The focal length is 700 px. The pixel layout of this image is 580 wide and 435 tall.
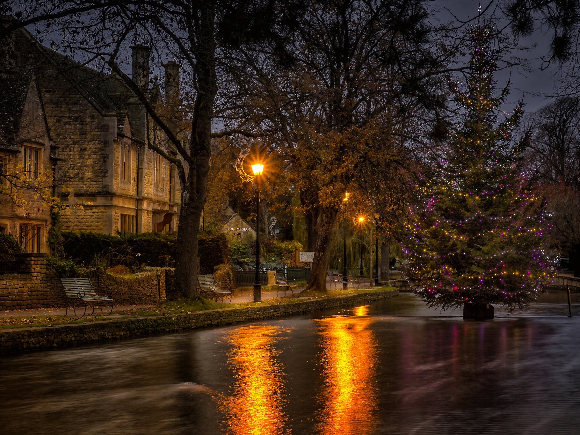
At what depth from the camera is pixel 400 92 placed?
10.3m

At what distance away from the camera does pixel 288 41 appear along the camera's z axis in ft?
34.0

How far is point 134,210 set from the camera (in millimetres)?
43756

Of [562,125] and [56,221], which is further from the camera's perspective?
[56,221]

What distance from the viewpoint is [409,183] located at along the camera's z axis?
92.4 ft

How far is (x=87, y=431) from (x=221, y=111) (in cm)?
2238

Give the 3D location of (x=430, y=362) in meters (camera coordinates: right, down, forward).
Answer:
(2.64, 2.74, 13.12)

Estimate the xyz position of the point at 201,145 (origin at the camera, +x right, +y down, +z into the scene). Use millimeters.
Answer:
(-3040, -2475, 24203)

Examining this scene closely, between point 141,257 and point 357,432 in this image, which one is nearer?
point 357,432

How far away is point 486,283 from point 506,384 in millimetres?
13946

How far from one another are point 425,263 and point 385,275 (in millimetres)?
33144

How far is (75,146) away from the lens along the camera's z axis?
1650 inches

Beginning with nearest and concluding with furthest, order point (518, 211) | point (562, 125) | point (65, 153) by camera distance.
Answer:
point (562, 125) < point (518, 211) < point (65, 153)

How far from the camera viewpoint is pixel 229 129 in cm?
3450

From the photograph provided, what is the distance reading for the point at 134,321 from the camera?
19.2 meters

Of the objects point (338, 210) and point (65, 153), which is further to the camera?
point (65, 153)

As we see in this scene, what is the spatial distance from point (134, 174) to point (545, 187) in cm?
2973

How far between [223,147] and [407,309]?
1580 centimetres

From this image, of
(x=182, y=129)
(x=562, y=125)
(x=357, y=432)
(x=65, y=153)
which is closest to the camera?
(x=357, y=432)

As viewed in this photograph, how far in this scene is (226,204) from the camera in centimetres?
6725

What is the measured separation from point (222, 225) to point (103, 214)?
20965 mm

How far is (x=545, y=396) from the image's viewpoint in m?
9.56

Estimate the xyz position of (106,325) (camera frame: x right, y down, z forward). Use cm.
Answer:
(-472, 278, 1808)
